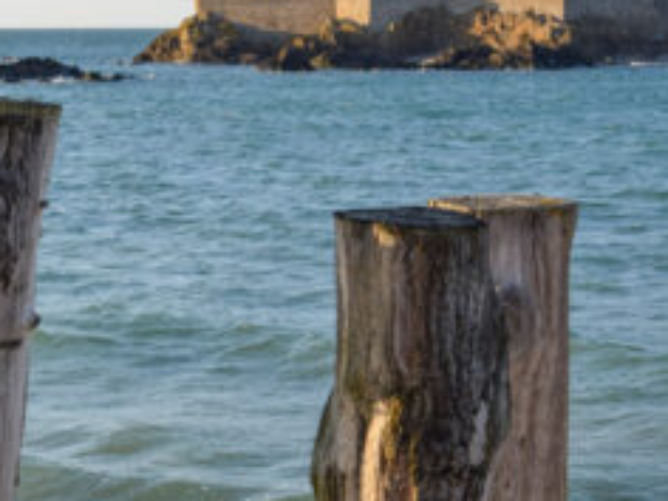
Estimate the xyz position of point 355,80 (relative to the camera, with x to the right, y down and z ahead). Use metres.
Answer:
(0.72, -5.75, 58.42)

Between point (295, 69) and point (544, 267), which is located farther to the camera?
point (295, 69)

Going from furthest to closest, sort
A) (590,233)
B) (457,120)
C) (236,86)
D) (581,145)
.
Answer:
(236,86) → (457,120) → (581,145) → (590,233)

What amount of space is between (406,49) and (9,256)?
62642 millimetres

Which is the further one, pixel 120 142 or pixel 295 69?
pixel 295 69

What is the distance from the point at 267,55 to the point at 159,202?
4530cm

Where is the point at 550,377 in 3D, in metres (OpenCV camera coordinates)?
(0.48, 0.28, 3.86)

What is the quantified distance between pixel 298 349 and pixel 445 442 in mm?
9182

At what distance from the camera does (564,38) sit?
6266 centimetres

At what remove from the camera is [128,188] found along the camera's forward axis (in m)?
25.8

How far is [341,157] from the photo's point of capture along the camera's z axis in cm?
3127

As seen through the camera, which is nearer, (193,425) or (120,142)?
(193,425)

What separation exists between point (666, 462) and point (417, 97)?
40.4 metres

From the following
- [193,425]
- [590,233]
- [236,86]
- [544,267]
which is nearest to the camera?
[544,267]

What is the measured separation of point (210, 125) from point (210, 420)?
29.8m

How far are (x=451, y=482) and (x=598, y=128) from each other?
35.3 metres

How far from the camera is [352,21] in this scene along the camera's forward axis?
65336mm

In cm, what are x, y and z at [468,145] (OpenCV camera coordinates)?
(266, -207, 3413)

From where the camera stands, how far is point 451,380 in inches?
131

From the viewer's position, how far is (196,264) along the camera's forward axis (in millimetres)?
17227

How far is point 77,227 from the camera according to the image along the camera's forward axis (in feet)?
67.6

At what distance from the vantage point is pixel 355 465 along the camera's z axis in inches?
135

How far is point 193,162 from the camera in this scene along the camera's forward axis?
30.2m
